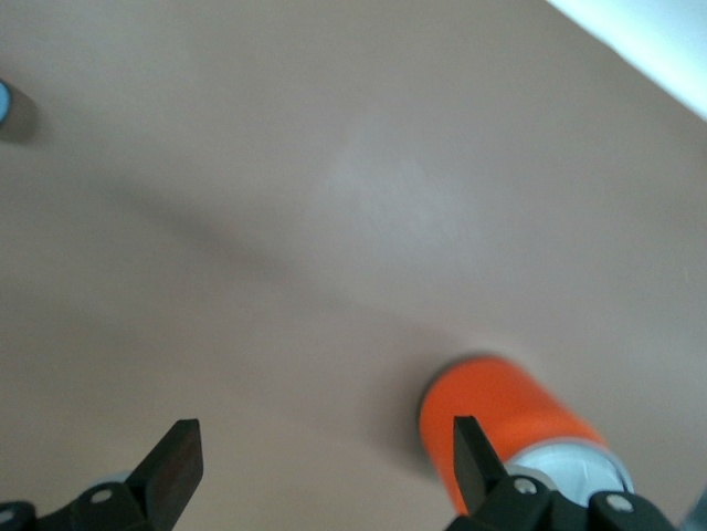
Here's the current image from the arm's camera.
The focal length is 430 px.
Report the depth value at the spot at (25, 228).
(A) 50.3 centimetres (B) 23.5 centimetres
Answer: A
Compute the depth of the spot at (272, 431) in camera coordinates.
(A) 116.4 centimetres (B) 57.9 centimetres
Answer: B
depth from camera for the spot at (426, 143)
(A) 52.8 centimetres (B) 27.2 centimetres
Answer: A
What's the depth of the spot at (276, 252) in this frame?
(A) 89.2 centimetres (B) 32.2 centimetres (C) 148.4 centimetres (D) 53.6 centimetres
Answer: D
What depth would a depth sensor at the camera report for the spot at (82, 125)?
(A) 48.8 centimetres (B) 29.0 centimetres
Answer: A
Under 120 centimetres from the camera, the spot at (536, 191)?
(A) Yes (B) No
Answer: A
